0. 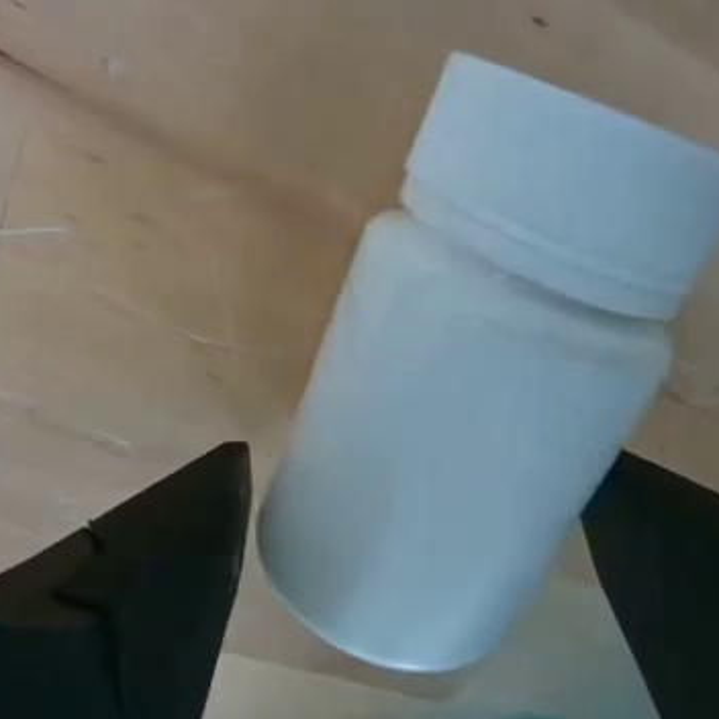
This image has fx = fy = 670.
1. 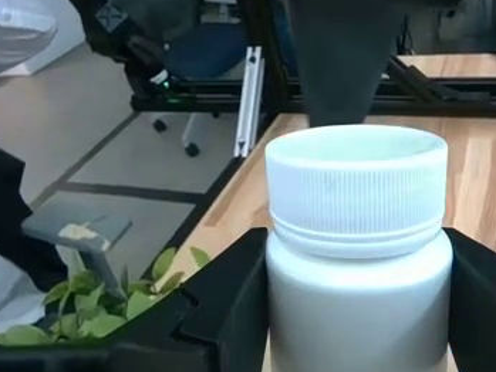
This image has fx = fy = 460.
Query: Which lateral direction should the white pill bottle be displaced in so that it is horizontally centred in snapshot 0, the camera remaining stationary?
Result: Left
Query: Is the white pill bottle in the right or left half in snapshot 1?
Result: Right
